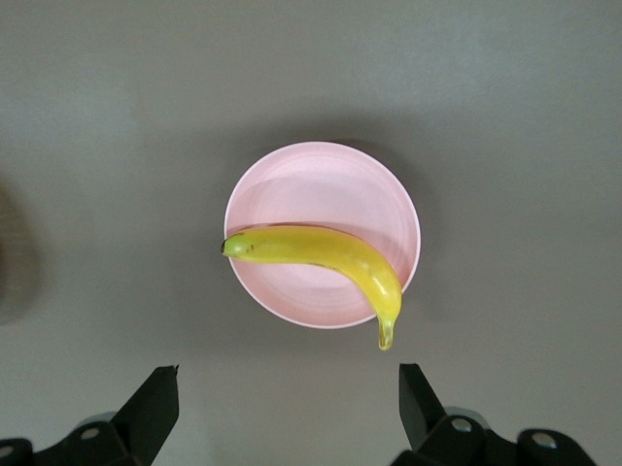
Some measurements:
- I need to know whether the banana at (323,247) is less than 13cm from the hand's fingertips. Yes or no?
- No
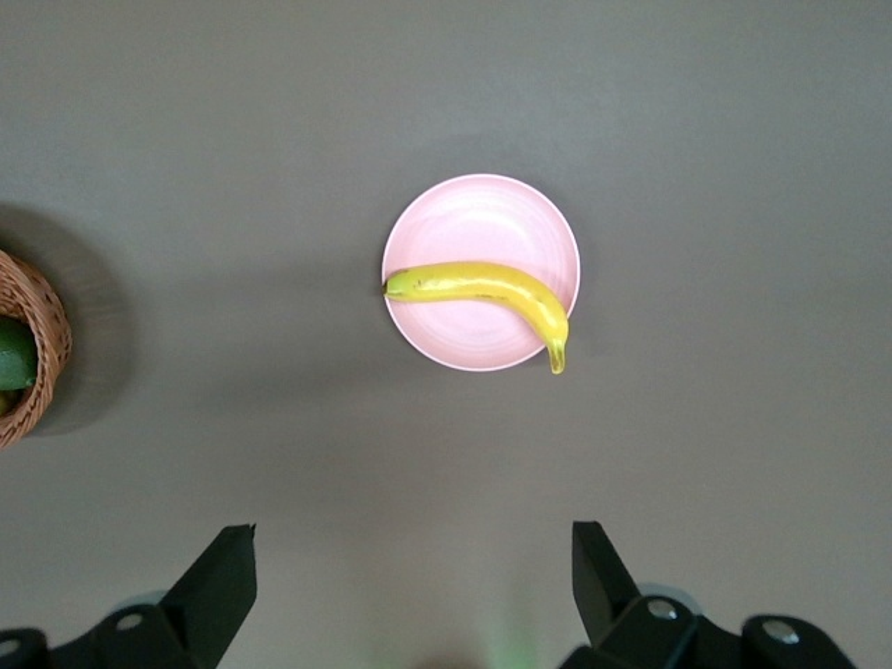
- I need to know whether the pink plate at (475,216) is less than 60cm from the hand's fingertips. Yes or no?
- Yes
